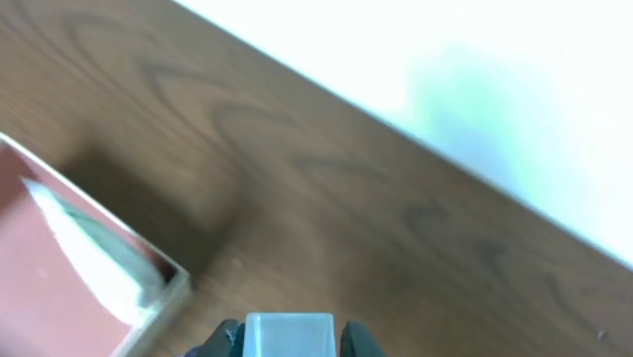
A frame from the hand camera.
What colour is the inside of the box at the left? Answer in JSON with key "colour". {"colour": "pink"}
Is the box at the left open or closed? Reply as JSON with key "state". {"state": "open"}
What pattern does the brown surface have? Wood grain
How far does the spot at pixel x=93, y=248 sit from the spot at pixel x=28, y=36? 26.5 cm
